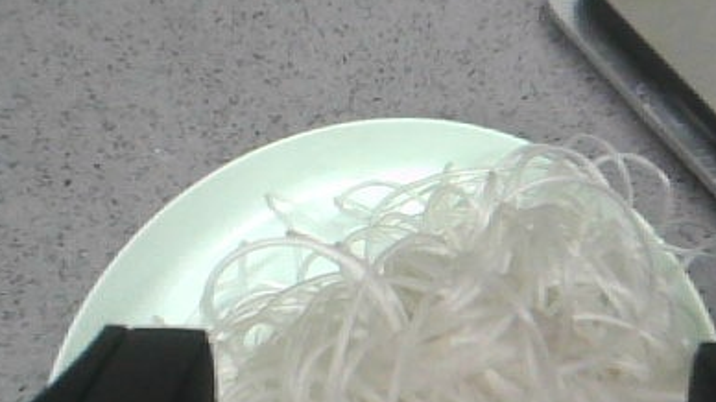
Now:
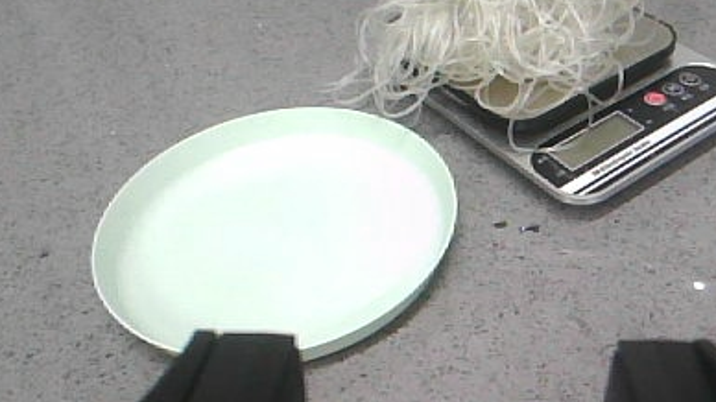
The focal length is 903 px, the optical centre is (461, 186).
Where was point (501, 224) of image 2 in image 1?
out of view
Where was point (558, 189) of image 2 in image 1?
out of view
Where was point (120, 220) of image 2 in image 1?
hidden
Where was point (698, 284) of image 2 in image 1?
out of view
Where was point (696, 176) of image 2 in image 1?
out of view
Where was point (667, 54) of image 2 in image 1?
out of view
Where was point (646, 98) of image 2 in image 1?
out of view
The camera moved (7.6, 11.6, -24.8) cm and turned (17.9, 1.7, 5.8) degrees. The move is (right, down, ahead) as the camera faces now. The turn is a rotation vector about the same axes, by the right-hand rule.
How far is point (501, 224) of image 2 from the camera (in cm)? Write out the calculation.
Match in image 1: out of view, so can't triangulate
Estimated depth ≈ 47.4 cm
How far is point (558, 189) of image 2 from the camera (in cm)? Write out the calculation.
Match in image 1: out of view, so can't triangulate
Estimated depth ≈ 46.0 cm
